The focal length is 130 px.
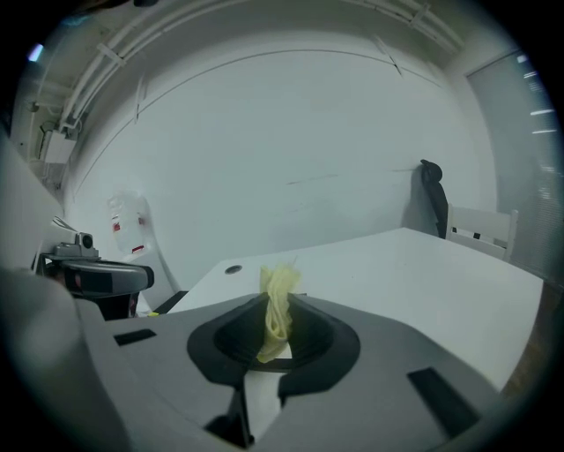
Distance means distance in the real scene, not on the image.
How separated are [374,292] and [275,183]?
701mm

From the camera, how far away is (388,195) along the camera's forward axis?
0.725 metres

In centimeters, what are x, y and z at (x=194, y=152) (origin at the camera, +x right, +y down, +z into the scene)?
(-59.5, -51.1, 76.1)

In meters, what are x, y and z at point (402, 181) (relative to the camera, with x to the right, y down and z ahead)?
(0.827, -0.306, 0.699)

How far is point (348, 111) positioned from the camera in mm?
650

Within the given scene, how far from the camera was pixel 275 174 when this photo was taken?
0.755m

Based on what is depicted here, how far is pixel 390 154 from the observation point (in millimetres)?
675

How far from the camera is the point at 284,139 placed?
2.348 feet

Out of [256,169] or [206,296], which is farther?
[256,169]

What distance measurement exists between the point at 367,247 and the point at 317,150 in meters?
0.604

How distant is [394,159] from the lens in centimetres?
67.9

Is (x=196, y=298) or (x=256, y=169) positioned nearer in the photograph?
(x=196, y=298)

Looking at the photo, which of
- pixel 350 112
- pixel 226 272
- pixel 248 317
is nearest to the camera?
pixel 248 317

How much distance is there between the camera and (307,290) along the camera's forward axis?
0.977 ft

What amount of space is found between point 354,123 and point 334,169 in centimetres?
35.7

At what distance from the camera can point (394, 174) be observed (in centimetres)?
69.7

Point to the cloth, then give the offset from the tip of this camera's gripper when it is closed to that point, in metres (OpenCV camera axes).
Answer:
(277,313), offset (0.004, 0.019, -0.008)

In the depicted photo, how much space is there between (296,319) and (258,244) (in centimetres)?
75.8
